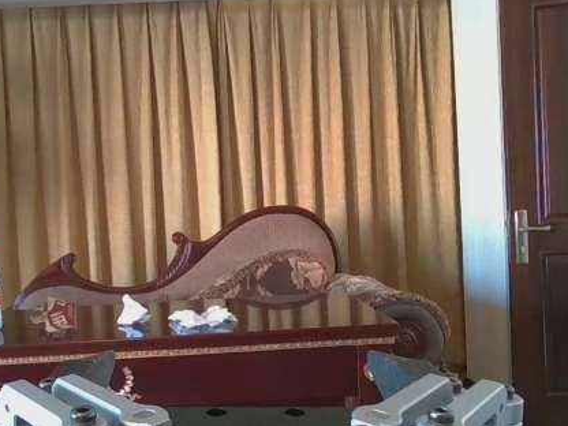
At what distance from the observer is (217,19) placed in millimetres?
3286

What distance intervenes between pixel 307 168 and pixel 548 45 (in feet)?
4.579

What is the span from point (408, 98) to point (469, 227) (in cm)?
95.2

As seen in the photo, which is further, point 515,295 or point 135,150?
point 135,150

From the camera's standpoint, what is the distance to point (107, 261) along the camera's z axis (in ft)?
10.338

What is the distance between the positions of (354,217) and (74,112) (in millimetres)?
1829

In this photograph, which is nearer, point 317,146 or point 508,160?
point 508,160

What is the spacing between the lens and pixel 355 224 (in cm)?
341.2

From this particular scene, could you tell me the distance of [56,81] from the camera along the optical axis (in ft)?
10.196

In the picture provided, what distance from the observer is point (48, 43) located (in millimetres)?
3102

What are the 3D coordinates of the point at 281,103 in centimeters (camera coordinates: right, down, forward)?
(-2.0, -67.3, 335.1)

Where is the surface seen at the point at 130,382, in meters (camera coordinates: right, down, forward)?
(-0.318, 0.355, 1.067)

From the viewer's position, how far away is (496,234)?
2690 mm

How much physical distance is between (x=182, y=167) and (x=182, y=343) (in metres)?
2.224

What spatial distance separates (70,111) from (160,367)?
2474 mm

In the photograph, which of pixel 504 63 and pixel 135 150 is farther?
pixel 135 150

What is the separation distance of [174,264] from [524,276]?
1.638 meters

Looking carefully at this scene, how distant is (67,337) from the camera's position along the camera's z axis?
1.086 meters

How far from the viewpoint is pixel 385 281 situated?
340.0 cm

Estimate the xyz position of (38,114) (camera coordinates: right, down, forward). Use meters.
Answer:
(-1.472, -0.600, 3.090)

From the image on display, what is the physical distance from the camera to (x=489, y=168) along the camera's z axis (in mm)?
2730
